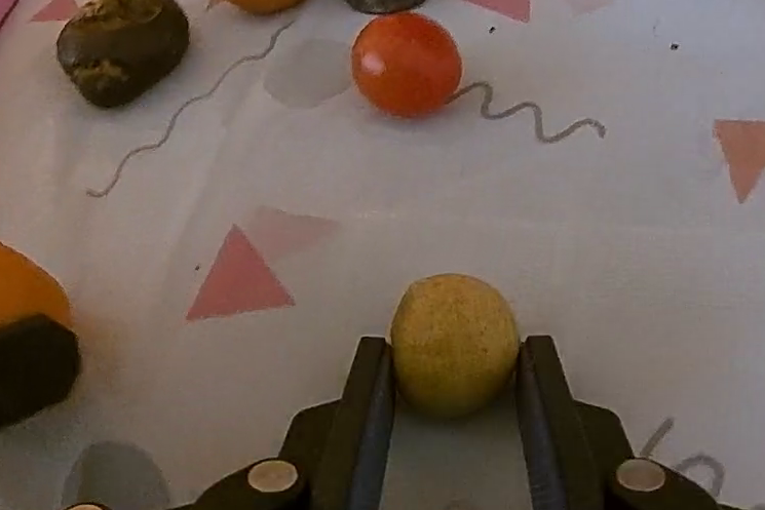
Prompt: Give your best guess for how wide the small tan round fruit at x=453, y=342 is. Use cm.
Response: 2.4 cm

